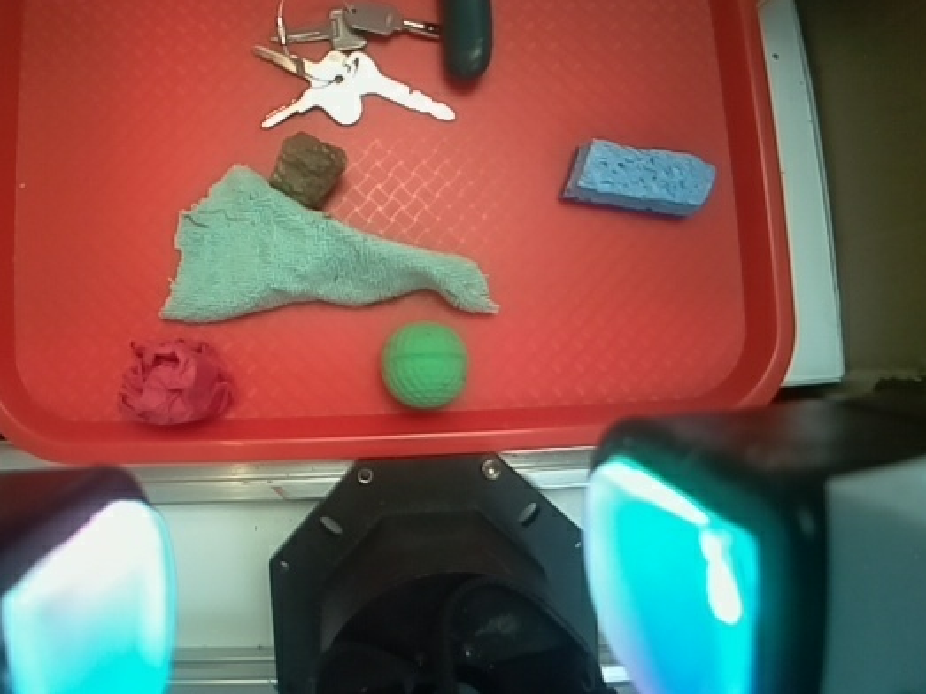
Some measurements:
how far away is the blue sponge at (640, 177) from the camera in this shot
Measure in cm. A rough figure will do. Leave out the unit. 32
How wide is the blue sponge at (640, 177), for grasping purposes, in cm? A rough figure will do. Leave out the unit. 4
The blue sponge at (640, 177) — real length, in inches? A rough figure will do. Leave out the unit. 3
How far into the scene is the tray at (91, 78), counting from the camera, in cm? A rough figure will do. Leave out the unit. 33
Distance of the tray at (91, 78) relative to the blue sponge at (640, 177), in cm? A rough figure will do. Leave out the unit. 32
